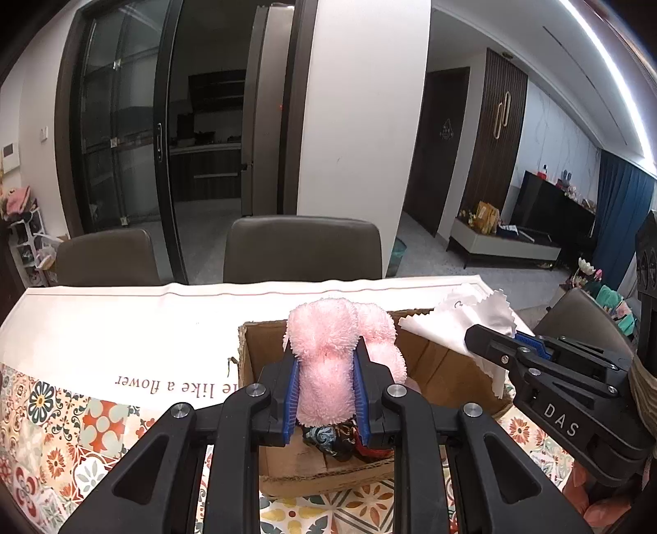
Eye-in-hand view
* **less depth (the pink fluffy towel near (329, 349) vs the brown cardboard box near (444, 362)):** pink fluffy towel
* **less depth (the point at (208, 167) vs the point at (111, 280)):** point at (111, 280)
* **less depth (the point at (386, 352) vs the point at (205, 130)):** point at (386, 352)
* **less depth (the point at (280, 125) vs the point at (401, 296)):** point at (401, 296)
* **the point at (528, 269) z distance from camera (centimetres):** 247.7
